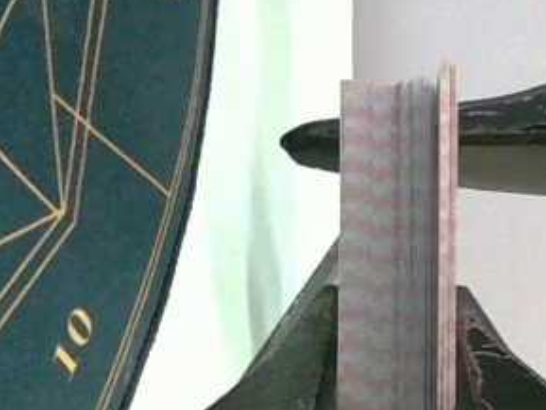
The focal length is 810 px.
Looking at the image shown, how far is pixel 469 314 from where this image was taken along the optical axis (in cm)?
12.0

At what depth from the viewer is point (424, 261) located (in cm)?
10.3

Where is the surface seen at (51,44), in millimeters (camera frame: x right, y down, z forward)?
(-69, -51, 274)

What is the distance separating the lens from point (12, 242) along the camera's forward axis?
0.863ft

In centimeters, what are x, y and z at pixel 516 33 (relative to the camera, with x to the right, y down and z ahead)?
(22.1, -15.6, 71.0)

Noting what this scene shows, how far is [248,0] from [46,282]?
8.70 inches

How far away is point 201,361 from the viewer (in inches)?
16.85

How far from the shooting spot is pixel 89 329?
1.017 feet

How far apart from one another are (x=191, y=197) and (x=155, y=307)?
55 mm

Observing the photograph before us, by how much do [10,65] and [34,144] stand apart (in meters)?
0.027

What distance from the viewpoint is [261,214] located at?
502mm

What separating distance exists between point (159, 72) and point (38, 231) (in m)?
0.096

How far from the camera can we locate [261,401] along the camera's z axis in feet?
0.300

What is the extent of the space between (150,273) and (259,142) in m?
0.154

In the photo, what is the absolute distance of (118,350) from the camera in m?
0.332

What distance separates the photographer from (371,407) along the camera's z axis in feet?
0.331

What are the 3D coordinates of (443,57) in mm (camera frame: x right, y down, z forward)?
(160, -138, 742)
